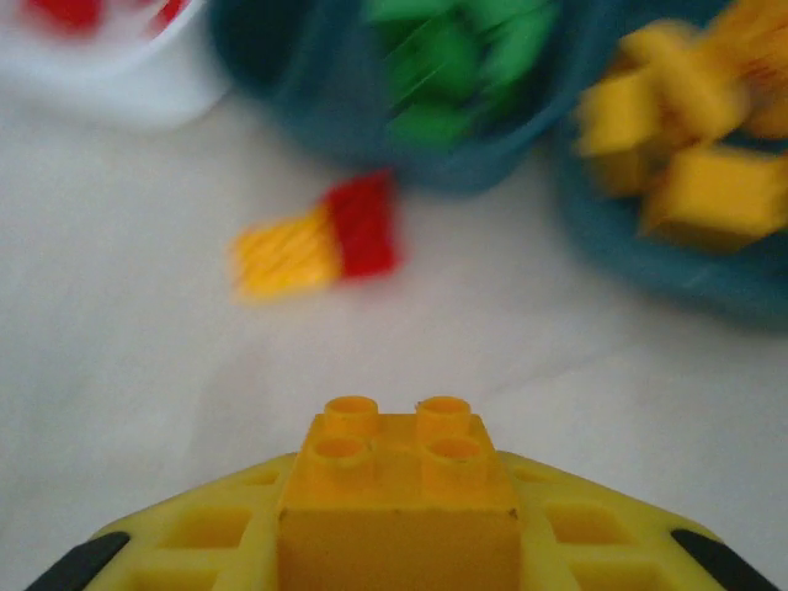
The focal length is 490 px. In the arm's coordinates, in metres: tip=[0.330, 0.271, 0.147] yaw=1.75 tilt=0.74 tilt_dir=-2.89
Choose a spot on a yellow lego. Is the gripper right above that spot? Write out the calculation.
Yellow lego: pixel (397, 462)
Spot straight below the gripper: (395, 479)
Gap right in the picture ≈ 0.002 m
Gap up in the picture ≈ 0.004 m
Picture right, in the arm's axes = (cos(yaw), sin(yaw)) = (cos(1.75), sin(1.75)) = (-0.178, 0.984)
Picture up, in the arm's axes = (-sin(yaw), cos(yaw)) = (-0.984, -0.178)
Move = gap right · picture right + gap up · picture up = 0.002 · (-0.178, 0.984) + 0.004 · (-0.984, -0.178) = (-0.004, 0.001) m
Target = tip + move = (0.330, 0.271) + (-0.004, 0.001) = (0.326, 0.272) m
Length of the move = √((-0.004)² + 0.001²) = 0.004 m
Lined up (within 0.02 m)? 0.004 < 0.02, so yes
